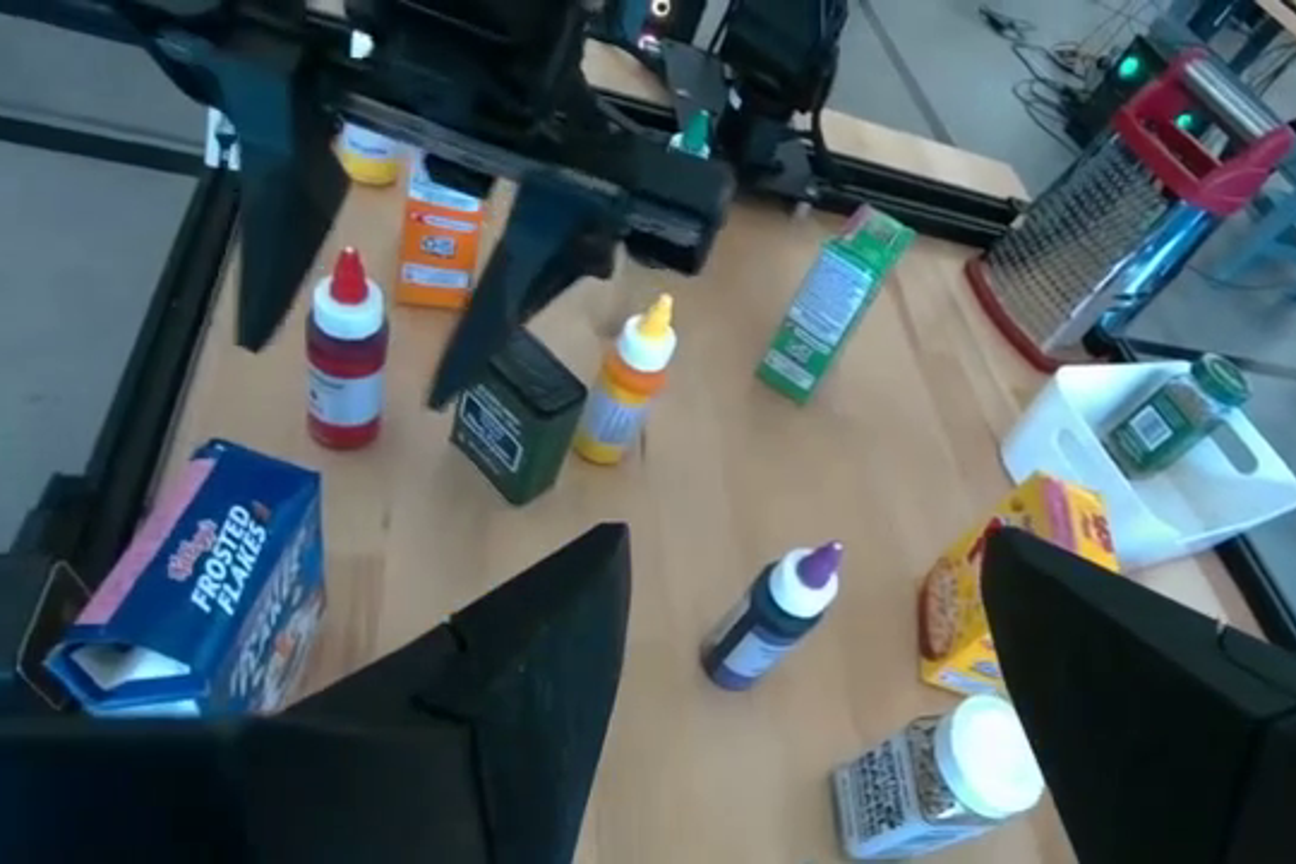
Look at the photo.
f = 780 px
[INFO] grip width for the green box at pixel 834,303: 4.1 centimeters
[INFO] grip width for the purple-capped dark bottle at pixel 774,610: 3.0 centimeters
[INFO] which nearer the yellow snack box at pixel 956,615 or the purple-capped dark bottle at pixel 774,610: the purple-capped dark bottle
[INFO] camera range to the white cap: 33.2 centimeters
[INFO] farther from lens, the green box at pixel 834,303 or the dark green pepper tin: the green box
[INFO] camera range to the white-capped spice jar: 31.0 centimeters
